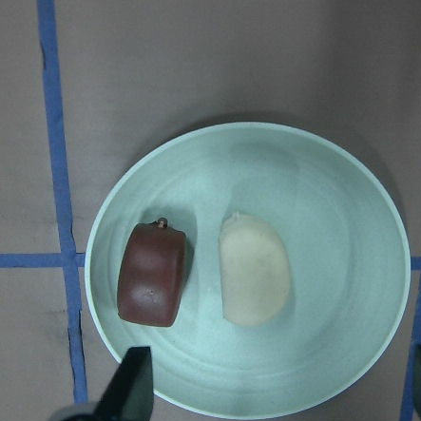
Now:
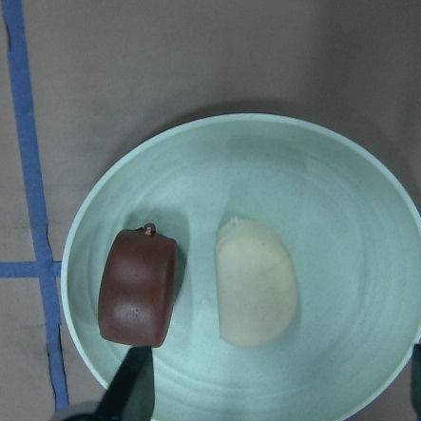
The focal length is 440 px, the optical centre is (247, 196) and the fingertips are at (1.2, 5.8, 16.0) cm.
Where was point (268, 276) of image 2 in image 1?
[265, 263]
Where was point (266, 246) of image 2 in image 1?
[263, 237]
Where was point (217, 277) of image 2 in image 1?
[220, 264]
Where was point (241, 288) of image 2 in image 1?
[241, 272]
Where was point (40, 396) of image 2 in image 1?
[60, 377]
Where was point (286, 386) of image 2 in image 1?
[283, 367]
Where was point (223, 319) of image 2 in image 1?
[226, 301]
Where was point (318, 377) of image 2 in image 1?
[312, 359]
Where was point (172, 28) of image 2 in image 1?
[185, 50]
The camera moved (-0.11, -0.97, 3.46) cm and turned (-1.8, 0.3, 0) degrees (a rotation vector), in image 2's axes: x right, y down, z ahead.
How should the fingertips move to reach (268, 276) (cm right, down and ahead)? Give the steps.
In image 1: (265, 263)
Lens distortion: small
Corrected for the turn = (265, 263) rotated by (1.8, -0.3, 0) degrees = (263, 249)
Shift in y = 249 − 276 = -27 px
Pixels from centre = 249 − 196 = 53 px
Depth = (focal length × move down − pixels from centre × move ahead) ÷ shift = (440 × (-0.97) − 53 × 3.46) ÷ (-27) = (-426.8 − 183.38) ÷ (-27) = -610.18 ÷ (-27) = 22.6 cm
Right of the camera = (x − centre x) × depth ÷ focal length = (268 − 247) × 22.6 ÷ 440 = 1.1 cm
Down from the camera = (y − centre y) × depth ÷ focal length = (276 − 196) × 22.6 ÷ 440 = 4.1 cm
From the fingertips = (right, down, depth) − fingertips = (1.1, 4.1, 22.6) − (1.2, 5.8, 16.0) = (-0.1, -1.7, 6.6) cm
Would the fingertips close on that exact spot? no
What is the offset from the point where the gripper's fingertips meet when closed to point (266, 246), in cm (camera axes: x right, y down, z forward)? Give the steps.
In image 1: (263, 237)
Lens distortion: small
Corrected for the turn = (263, 237) rotated by (1.8, -0.3, 0) degrees = (261, 223)
Shift in y = 223 − 246 = -23 px
Pixels from centre = 223 − 196 = 27 px
Depth = (focal length × move down − pixels from centre × move ahead) ÷ shift = (440 × (-0.97) − 27 × 3.46) ÷ (-23) = (-426.8 − 93.42) ÷ (-23) = -520.22 ÷ (-23) = 22.6 cm
Right of the camera = (x − centre x) × depth ÷ focal length = (266 − 247) × 22.6 ÷ 440 = 1.0 cm
Down from the camera = (y − centre y) × depth ÷ focal length = (246 − 196) × 22.6 ÷ 440 = 2.6 cm
From the fingertips = (right, down, depth) − fingertips = (1.0, 2.6, 22.6) − (1.2, 5.8, 16.0) = (-0.2, -3.2, 6.6) cm
Would the fingertips close on that exact spot? no
